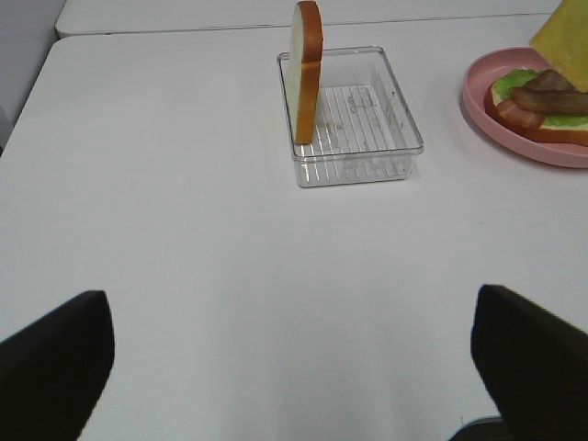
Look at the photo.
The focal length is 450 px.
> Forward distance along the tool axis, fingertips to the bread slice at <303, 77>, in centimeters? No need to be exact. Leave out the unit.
37
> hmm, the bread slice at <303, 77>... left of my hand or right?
right
